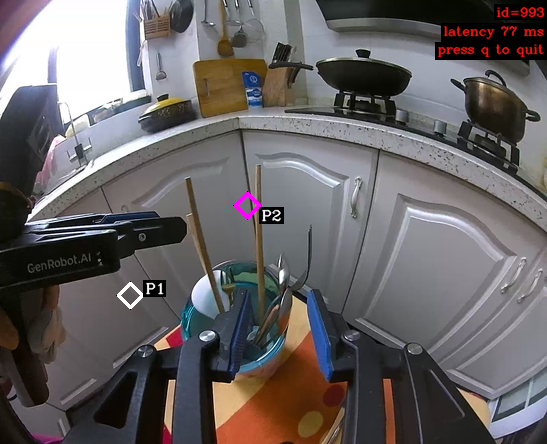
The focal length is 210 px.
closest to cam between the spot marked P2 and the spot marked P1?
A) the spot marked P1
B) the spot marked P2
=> A) the spot marked P1
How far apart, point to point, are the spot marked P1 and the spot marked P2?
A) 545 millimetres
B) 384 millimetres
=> A) 545 millimetres
